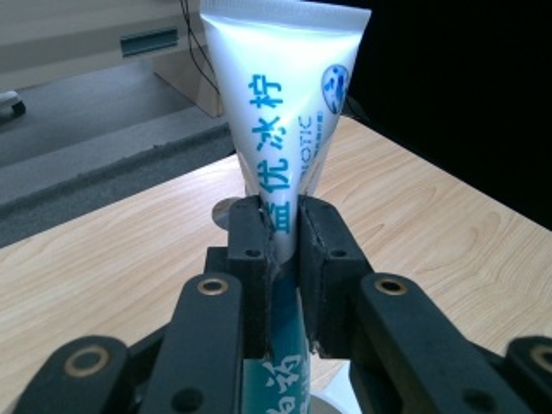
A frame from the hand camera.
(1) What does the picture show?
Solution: A black gripper is holding an upright white and teal toothpaste tube with Chinese writing over a light wooden table.
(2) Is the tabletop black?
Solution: No, it's light wood.
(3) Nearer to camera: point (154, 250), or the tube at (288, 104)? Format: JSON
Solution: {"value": "tube at (288, 104)"}
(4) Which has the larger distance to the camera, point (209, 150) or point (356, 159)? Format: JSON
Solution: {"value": "point (209, 150)"}
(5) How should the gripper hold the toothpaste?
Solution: Gently, without squeezing it hard
